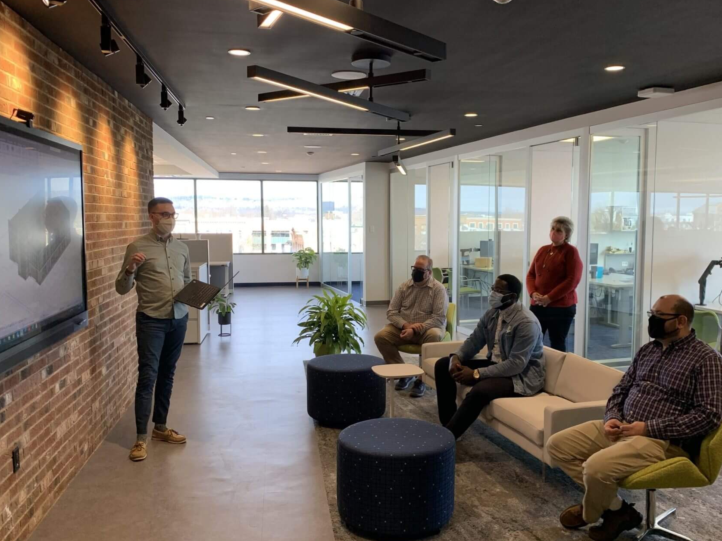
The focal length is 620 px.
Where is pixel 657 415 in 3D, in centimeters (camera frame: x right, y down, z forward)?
(143, 70, 291)

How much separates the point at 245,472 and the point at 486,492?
149 cm

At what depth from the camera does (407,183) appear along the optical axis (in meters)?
11.2

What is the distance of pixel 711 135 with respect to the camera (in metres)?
4.90

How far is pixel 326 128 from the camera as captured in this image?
690 cm

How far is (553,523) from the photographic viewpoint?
10.3 ft

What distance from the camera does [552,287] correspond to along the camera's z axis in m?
5.51

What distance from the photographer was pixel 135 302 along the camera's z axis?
5871 millimetres

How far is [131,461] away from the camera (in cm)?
408

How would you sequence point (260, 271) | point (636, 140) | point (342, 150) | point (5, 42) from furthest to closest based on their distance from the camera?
point (260, 271), point (342, 150), point (636, 140), point (5, 42)

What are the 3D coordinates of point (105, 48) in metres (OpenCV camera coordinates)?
(-1.24, -1.08, 3.04)

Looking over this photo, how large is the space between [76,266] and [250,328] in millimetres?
5491

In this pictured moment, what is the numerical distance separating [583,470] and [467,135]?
5.62 m

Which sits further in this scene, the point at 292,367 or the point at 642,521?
the point at 292,367

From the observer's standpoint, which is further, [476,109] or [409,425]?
[476,109]

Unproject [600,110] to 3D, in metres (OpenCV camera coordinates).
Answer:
(2.34, -1.56, 5.95)

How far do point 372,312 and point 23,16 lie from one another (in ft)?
26.8

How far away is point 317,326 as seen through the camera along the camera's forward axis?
5.75 meters

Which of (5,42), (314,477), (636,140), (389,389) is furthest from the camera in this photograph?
(636,140)

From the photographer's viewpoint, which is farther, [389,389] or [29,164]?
[389,389]

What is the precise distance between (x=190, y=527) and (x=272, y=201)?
12451mm

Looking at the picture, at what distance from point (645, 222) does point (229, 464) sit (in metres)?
4.28

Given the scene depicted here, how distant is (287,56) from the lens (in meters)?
4.03
